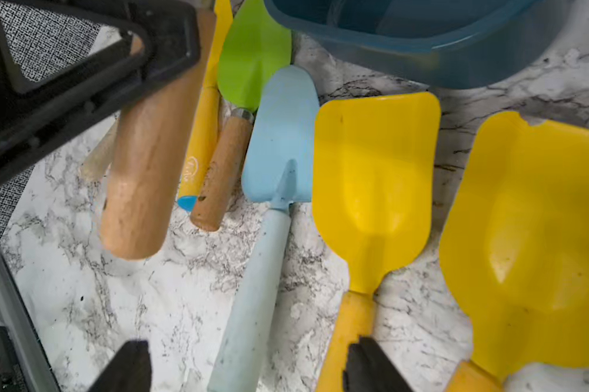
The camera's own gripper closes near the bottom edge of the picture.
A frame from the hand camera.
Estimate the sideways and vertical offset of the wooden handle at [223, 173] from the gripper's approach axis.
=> Left by 0.018 m and down by 0.058 m
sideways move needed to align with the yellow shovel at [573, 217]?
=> Right by 0.127 m
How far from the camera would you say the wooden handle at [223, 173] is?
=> Approx. 0.283 m
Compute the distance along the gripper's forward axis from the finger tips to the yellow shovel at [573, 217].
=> Approx. 0.064 m
